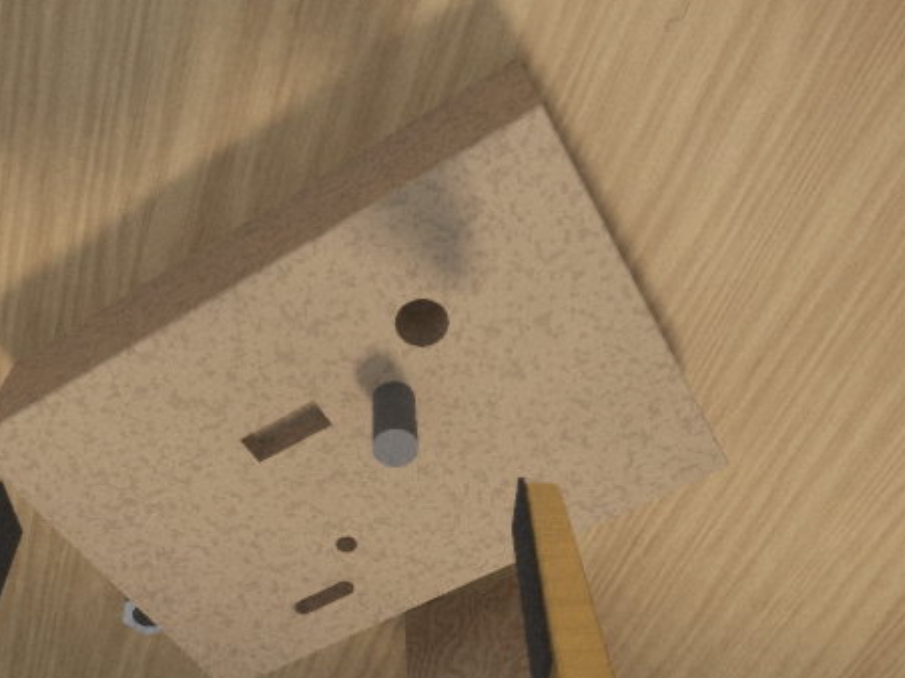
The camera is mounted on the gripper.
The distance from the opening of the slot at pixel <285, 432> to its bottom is 0.6 centimetres.
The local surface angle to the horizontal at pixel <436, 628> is 90 degrees.
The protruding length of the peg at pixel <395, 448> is 1.6 centimetres.
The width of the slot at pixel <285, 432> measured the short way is 0.7 centimetres.
